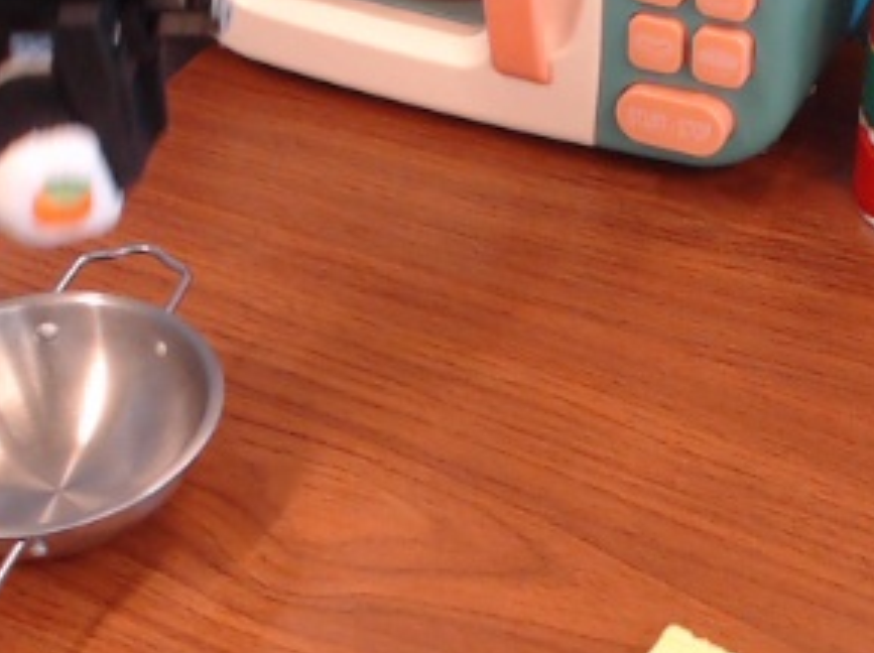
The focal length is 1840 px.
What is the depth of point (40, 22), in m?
0.424
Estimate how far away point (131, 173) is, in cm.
44.4
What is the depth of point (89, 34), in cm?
41.3
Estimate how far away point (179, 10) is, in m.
0.415
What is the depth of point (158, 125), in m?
0.456
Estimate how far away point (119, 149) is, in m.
0.438
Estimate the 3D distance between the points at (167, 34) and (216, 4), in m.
0.014
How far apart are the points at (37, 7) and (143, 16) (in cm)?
2.5
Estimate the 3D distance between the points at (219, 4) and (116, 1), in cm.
2.3
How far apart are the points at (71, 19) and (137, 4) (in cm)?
1.5
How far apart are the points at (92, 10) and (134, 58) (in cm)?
1.5
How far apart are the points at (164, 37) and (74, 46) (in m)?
0.020
